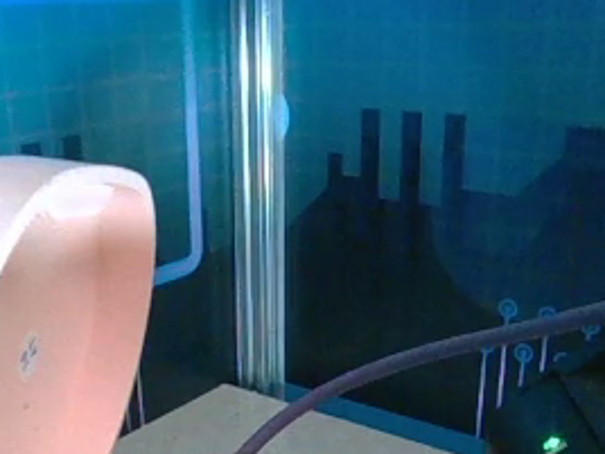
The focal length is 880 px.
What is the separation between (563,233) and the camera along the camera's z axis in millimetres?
770

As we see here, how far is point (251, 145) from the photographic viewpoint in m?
0.908

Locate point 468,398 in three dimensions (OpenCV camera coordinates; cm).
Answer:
(15.9, 16.6, 85.0)

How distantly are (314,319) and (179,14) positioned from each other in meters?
0.340

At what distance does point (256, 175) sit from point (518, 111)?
0.273 metres

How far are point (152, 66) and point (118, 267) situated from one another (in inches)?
29.02

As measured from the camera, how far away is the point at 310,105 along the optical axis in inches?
35.04

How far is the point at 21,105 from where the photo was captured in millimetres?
698

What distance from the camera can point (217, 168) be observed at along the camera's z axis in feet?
2.949

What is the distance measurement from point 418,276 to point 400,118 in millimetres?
150

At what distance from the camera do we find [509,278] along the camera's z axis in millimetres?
805

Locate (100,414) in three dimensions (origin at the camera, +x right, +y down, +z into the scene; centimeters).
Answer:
(-2.4, 2.2, 10.1)

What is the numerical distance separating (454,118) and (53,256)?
74.5cm

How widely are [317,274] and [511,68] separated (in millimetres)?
289

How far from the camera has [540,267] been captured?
30.92 inches

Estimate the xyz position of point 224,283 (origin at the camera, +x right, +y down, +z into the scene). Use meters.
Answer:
(-0.084, 0.061, 0.934)

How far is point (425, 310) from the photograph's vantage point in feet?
2.826

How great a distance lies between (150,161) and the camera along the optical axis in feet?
2.669
